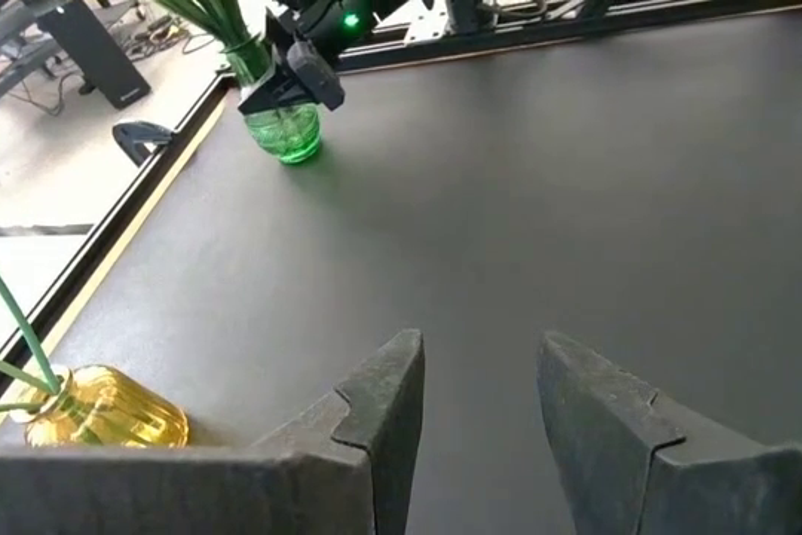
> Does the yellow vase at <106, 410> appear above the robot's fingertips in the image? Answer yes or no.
No.
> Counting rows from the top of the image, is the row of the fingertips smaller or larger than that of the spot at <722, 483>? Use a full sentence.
The row number is smaller for the fingertips.
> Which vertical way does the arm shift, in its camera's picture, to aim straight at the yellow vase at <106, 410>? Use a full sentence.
Per the wrist feed, pointing the jaws at the yellow vase at <106, 410> needs a move down.
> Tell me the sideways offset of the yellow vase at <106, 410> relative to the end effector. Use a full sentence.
The lateral offset of the yellow vase at <106, 410> from the gripper fingertips is 8.5 inches to the left.
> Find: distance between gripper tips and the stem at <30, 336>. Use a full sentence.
Right now, the stem at <30, 336> is 12.5 inches from the gripper tips.
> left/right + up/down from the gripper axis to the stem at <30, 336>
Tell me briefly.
Shift 10.2 inches to the left and 3.2 inches down.
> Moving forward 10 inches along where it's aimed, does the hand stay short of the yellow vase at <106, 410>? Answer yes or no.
no
